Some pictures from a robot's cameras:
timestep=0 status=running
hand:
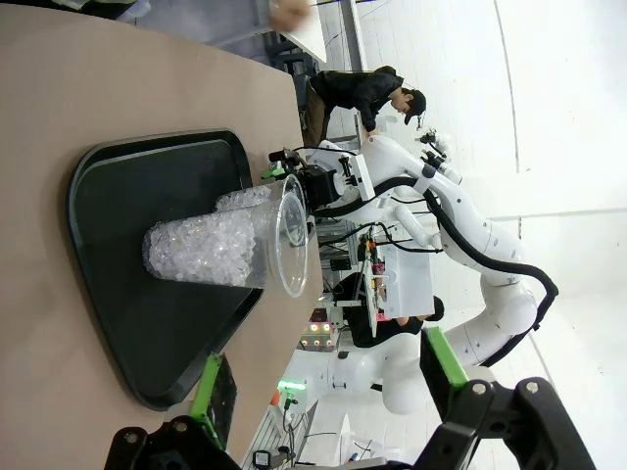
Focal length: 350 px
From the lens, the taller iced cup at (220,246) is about twenty-nine centimetres away.
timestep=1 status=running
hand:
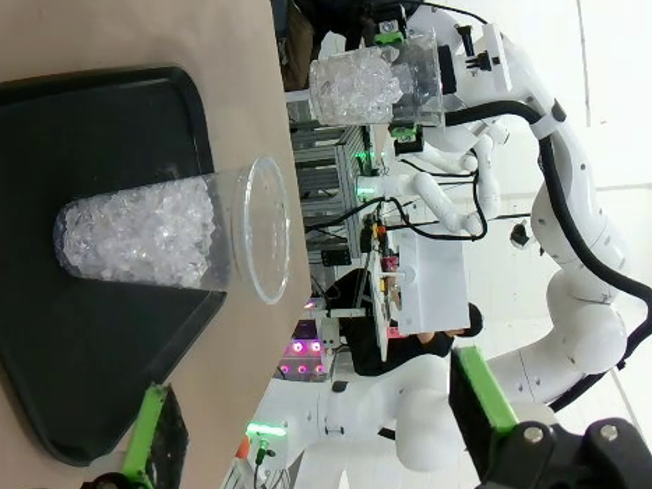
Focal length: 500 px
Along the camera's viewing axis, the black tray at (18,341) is twenty-eight centimetres out.
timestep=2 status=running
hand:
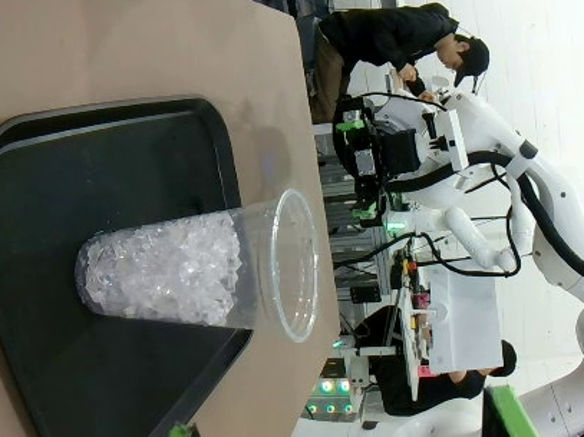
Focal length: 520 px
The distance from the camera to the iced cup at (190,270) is thirty centimetres.
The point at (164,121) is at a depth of forty-six centimetres.
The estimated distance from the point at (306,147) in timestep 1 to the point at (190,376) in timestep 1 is two hundred thirty-five centimetres.
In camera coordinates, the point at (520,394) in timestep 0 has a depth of nine centimetres.
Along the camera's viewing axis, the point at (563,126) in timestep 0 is three hundred twenty-one centimetres out.
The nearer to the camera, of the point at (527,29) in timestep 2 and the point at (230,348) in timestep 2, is the point at (230,348) in timestep 2.
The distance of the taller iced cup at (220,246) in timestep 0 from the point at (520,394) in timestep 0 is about twenty-five centimetres.
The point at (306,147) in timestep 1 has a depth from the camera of two hundred seventy-six centimetres.
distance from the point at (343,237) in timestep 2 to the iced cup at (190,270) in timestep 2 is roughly two hundred forty centimetres
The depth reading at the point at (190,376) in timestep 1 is fifty-one centimetres.
